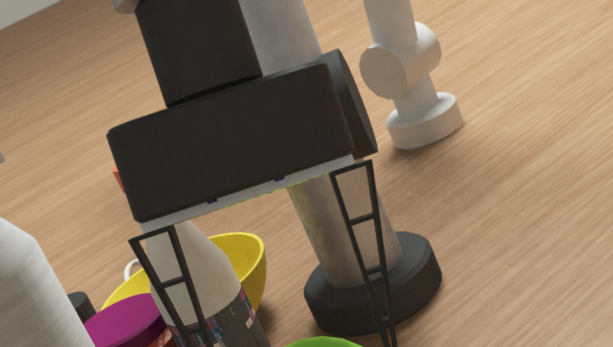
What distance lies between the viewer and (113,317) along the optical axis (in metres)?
0.751

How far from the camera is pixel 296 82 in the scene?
46.9 centimetres

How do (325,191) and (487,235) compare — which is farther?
(487,235)

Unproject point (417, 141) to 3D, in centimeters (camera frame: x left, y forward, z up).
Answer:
(-12.8, 114.6, 3.7)

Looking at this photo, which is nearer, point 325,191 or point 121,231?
point 325,191

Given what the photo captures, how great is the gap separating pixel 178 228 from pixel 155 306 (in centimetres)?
8.9

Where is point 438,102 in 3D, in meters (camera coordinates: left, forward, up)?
(-0.155, 1.162, 0.084)

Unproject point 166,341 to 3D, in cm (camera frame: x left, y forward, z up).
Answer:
(10.2, 72.4, -12.3)

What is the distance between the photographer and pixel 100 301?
1.121 meters

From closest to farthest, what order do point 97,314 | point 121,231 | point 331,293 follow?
point 97,314, point 331,293, point 121,231

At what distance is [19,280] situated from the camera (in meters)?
0.555

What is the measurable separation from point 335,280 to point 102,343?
0.683 feet

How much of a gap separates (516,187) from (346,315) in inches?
9.72

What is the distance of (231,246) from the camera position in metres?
0.970

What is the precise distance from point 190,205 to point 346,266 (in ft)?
1.189

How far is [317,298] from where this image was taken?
32.58 inches

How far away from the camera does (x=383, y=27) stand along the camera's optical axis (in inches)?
43.82

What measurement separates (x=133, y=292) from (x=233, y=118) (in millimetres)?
533

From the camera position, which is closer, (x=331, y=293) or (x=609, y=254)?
(x=609, y=254)

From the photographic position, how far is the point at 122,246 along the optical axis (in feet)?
4.134

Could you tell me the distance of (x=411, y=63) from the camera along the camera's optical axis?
1117 mm

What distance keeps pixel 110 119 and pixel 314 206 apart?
1.278 metres

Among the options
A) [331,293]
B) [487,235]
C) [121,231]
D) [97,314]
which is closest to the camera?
[97,314]
